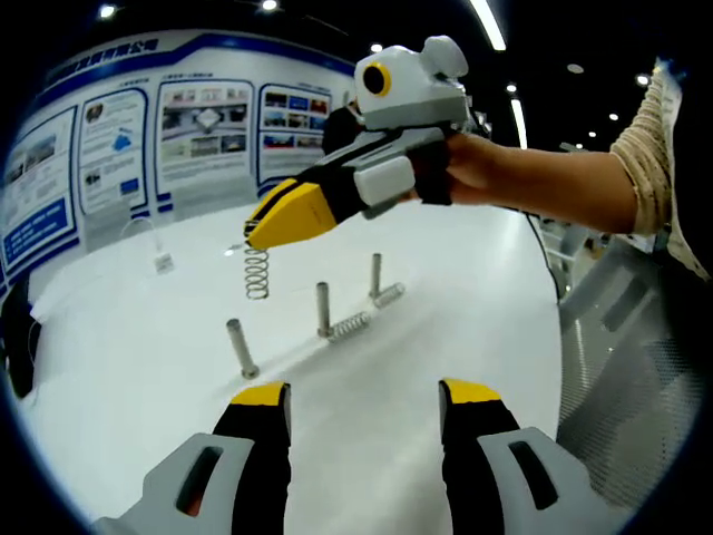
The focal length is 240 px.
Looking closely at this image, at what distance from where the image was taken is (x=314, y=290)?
1.053 ft

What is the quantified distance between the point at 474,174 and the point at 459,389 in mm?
147

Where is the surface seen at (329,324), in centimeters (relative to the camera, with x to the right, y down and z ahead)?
(-3.1, 5.3, 23.5)

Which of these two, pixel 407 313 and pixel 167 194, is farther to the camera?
pixel 167 194

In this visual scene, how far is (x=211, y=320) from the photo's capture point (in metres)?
0.240

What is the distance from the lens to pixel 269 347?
21.5 centimetres

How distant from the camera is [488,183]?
0.532ft

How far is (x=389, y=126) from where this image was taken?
15.3 cm

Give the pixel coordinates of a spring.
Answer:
(257, 274)

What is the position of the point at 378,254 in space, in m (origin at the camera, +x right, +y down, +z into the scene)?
(0.023, -0.022, 0.290)

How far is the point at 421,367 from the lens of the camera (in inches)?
7.90

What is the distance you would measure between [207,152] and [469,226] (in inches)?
81.51

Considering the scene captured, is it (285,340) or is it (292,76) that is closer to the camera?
(285,340)

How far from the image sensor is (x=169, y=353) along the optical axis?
180 millimetres

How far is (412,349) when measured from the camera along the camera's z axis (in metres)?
0.222

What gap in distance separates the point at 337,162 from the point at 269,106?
2.417m

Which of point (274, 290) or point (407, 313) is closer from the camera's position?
point (407, 313)

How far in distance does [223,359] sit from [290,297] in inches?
5.10
